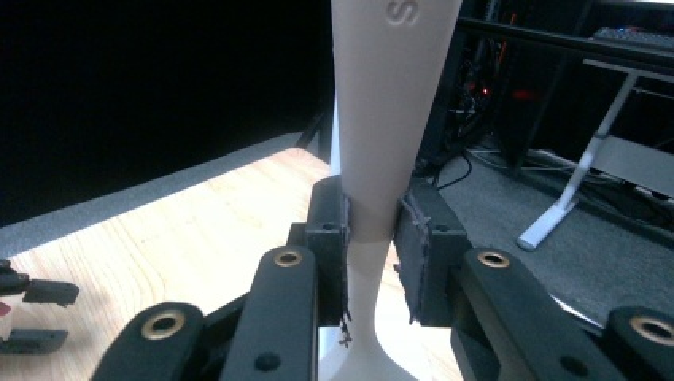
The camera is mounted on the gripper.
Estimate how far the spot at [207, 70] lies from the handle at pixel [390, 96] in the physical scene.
4.5 ft.

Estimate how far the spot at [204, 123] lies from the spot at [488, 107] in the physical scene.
4.8 ft.

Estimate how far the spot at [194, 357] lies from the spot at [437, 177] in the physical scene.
5.6 ft.

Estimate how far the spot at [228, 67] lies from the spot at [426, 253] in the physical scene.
4.6 ft.

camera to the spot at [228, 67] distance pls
4.3 ft.

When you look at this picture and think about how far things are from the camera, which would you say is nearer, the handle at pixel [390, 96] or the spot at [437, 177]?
The handle at pixel [390, 96].

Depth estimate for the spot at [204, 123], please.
4.5 ft.

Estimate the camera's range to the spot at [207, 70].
4.2 ft.

